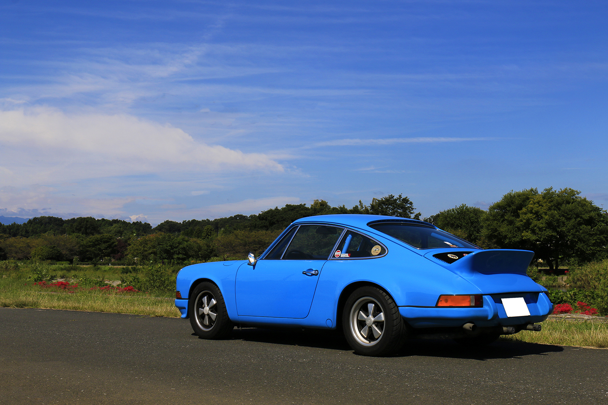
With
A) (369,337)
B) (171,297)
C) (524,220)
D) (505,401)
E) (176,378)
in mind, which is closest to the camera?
(505,401)

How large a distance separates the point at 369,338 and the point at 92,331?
4.43 metres

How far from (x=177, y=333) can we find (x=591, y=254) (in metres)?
56.0

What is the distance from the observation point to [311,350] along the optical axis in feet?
20.7

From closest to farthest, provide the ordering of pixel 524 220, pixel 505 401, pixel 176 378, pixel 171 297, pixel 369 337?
pixel 505 401, pixel 176 378, pixel 369 337, pixel 171 297, pixel 524 220

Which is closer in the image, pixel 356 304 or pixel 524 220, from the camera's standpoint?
pixel 356 304

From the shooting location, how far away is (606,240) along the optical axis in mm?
55188

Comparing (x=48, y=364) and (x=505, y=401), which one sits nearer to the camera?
(x=505, y=401)

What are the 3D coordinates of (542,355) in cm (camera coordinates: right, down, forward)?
(245, 158, 587)

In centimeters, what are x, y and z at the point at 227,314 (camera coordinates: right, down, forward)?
(-97, 141, 720)

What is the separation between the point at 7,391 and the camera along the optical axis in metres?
4.38

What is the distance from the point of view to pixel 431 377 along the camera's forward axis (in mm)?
4691

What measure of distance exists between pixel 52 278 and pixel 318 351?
28.2 metres

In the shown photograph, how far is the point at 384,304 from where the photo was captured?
5.52 m

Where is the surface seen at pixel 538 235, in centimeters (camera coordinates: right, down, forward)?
(2346, 331, 5722)

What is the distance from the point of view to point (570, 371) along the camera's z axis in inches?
197

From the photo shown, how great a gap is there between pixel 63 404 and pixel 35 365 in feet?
5.83

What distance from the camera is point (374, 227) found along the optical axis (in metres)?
6.32

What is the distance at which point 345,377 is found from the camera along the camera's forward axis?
4766mm

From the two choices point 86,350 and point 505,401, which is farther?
point 86,350

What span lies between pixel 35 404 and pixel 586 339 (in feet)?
19.4

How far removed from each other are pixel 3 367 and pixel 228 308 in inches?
102

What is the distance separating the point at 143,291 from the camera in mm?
20672
